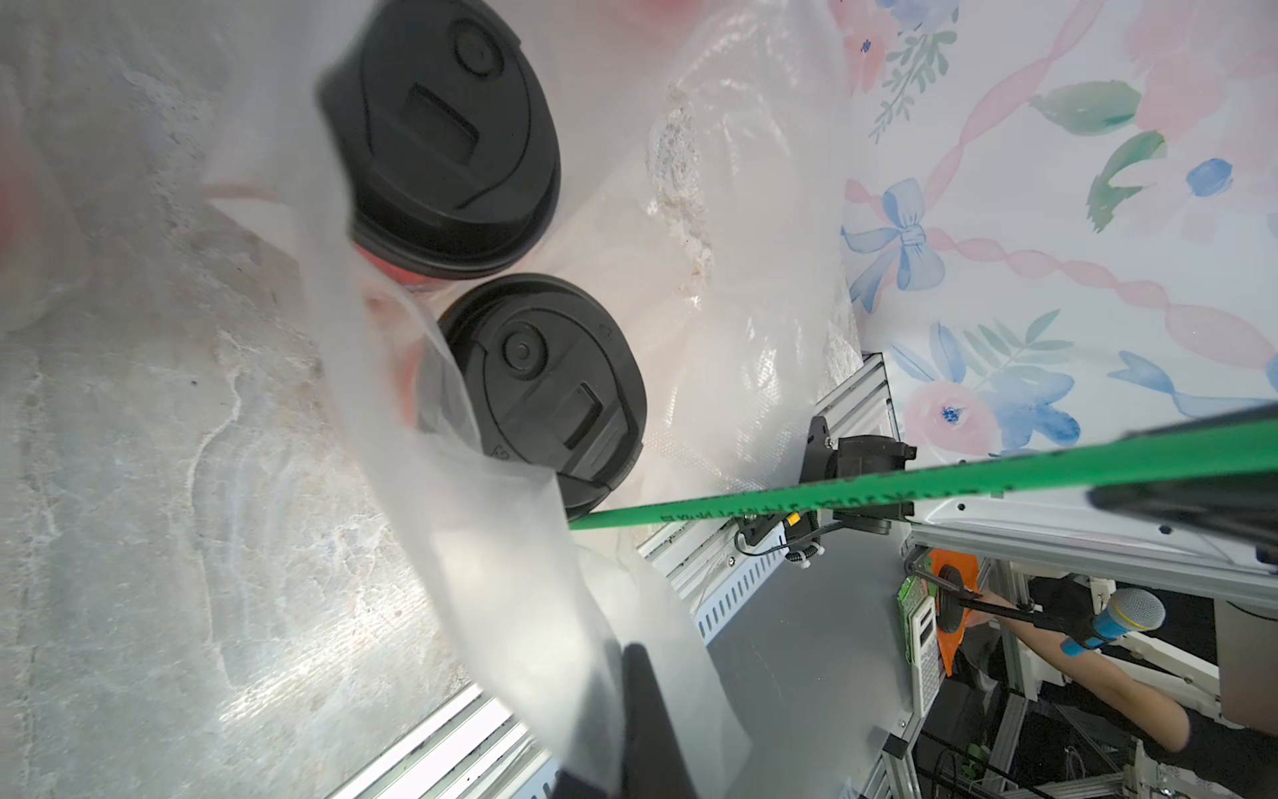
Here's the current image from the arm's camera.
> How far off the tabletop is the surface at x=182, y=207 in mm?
0
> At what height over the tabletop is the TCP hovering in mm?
242
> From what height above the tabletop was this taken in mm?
319
